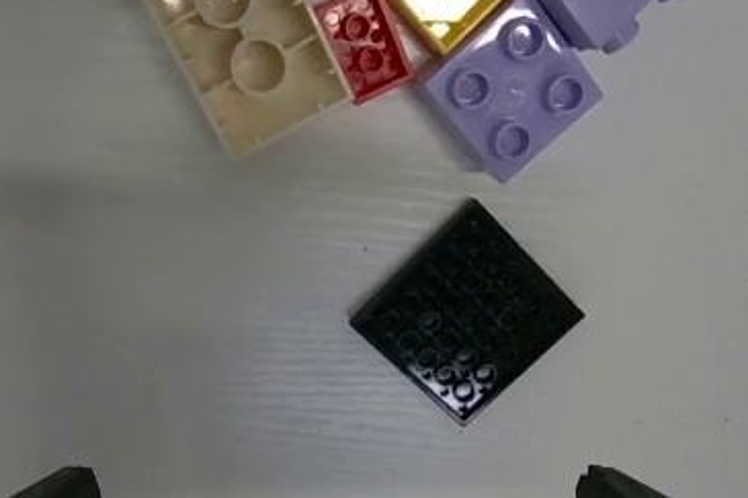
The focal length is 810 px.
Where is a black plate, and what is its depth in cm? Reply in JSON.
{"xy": [468, 310], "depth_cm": 22.3}
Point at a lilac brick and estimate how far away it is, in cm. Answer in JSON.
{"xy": [513, 85], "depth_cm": 18.6}
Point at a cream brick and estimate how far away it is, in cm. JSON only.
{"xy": [242, 27], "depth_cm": 17.4}
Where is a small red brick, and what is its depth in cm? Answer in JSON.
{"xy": [365, 39], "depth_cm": 18.7}
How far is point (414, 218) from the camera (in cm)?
21.6
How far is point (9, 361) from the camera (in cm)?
21.8
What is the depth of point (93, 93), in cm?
19.4
